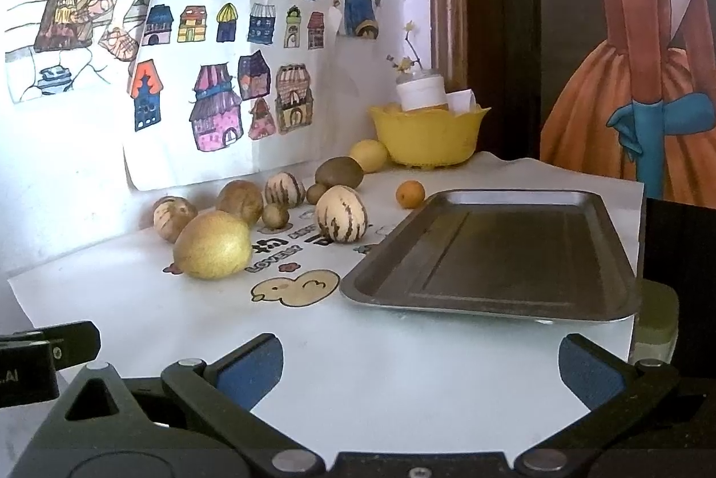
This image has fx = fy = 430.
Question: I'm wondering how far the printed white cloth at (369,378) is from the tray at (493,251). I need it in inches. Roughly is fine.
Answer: 8 in

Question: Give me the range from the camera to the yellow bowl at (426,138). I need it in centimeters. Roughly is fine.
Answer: 68 cm

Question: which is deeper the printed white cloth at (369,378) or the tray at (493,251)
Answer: the tray

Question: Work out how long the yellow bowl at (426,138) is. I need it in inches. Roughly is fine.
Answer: 7 in

